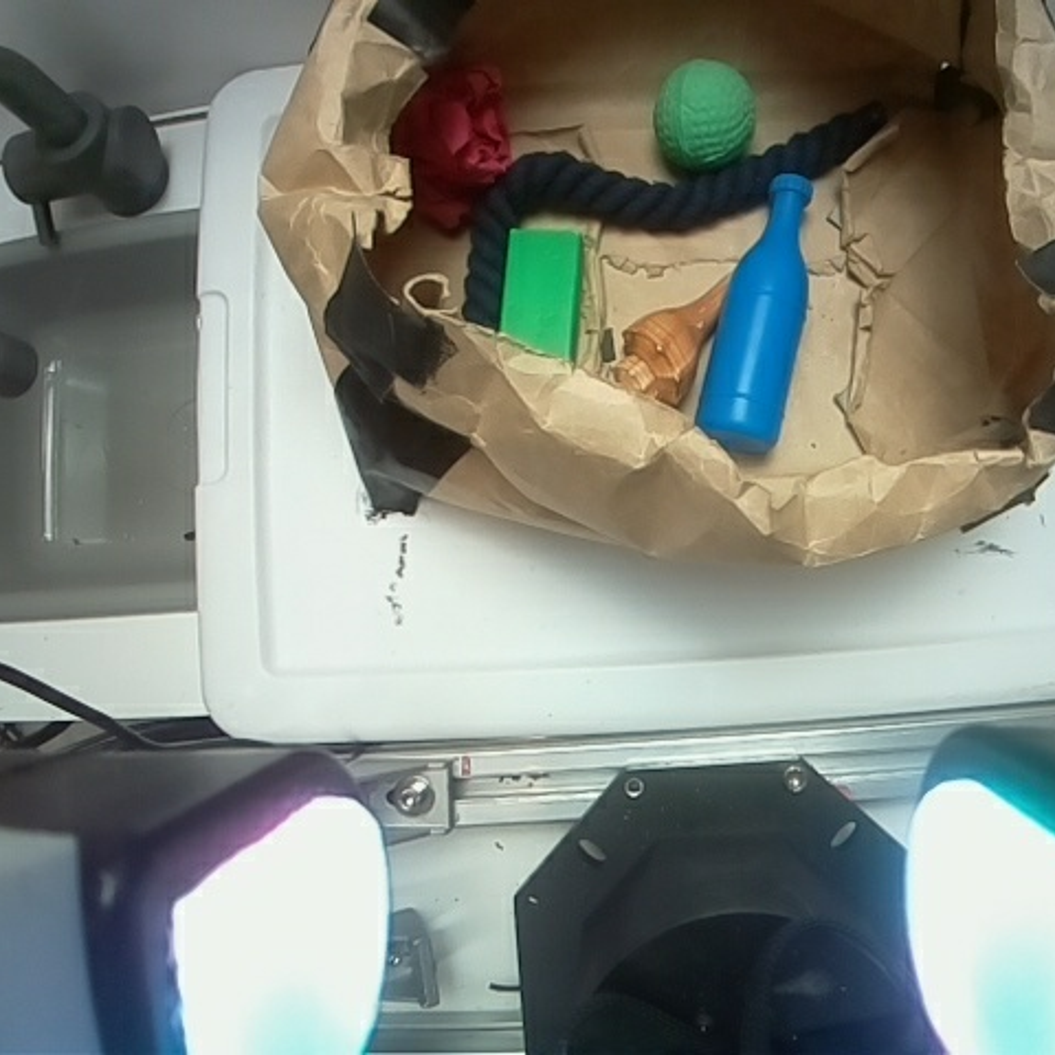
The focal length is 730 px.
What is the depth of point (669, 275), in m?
0.304
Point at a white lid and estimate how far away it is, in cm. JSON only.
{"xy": [682, 614], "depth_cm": 29.4}
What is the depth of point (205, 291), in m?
0.304
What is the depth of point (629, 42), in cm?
29.3
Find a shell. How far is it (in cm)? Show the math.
Pixel: (673, 348)
Edge pixels: (641, 316), (708, 344)
Span in pixels = √((708 − 641)² + (344 − 316)²) = 73 px
True span ≈ 2.8 cm
Distance = focal length × true span / span in pixels = 730 × 2.8 / 73 = 28.0 cm
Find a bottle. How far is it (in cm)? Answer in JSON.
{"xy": [757, 328], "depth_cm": 27.1}
